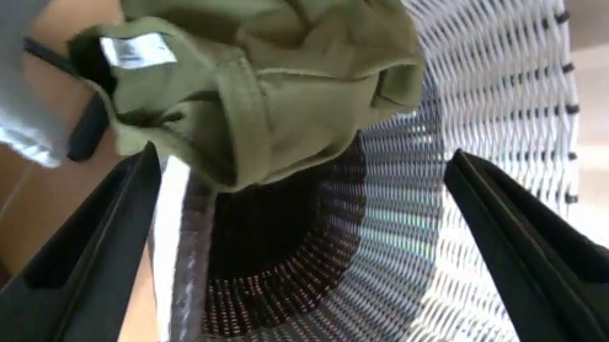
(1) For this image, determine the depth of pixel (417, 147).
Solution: roughly 0.513 meters
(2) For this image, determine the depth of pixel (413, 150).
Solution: roughly 0.518 meters
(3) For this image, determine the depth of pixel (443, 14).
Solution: roughly 0.391 meters
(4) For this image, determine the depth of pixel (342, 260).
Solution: roughly 0.617 meters
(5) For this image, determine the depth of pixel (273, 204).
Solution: roughly 0.657 meters
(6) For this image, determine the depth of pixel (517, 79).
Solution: roughly 0.379 meters
